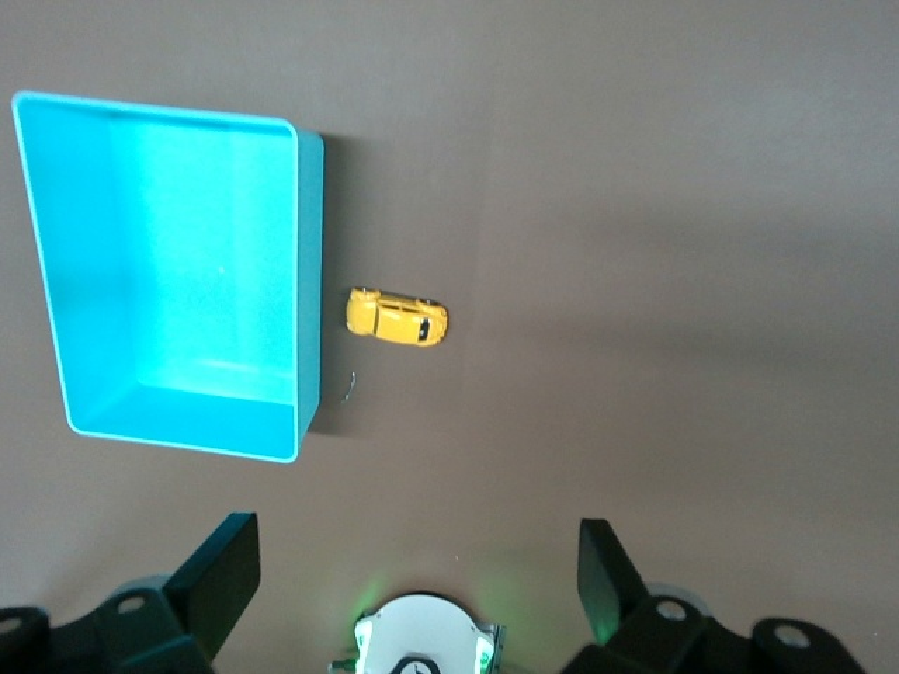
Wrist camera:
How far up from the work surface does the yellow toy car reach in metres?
0.035 meters.

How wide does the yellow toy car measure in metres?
0.049 meters.

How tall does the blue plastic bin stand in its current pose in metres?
0.105 meters.

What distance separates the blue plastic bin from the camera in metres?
0.579 meters.

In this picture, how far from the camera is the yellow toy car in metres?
0.553 meters.

